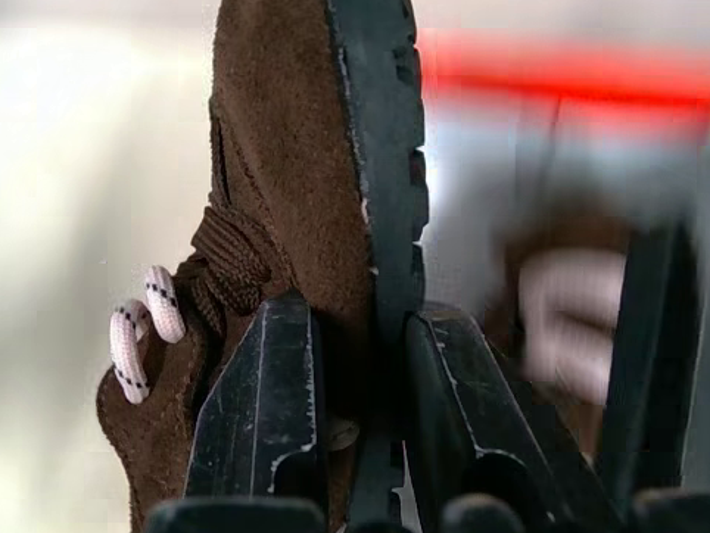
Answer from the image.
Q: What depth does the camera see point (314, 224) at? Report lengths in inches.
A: 3 in
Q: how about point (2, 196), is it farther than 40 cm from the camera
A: no
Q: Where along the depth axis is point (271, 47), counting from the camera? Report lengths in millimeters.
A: 90 mm
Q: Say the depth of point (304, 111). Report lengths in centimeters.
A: 9 cm
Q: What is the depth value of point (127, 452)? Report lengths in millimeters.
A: 129 mm
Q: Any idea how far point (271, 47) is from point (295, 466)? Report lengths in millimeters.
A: 63 mm
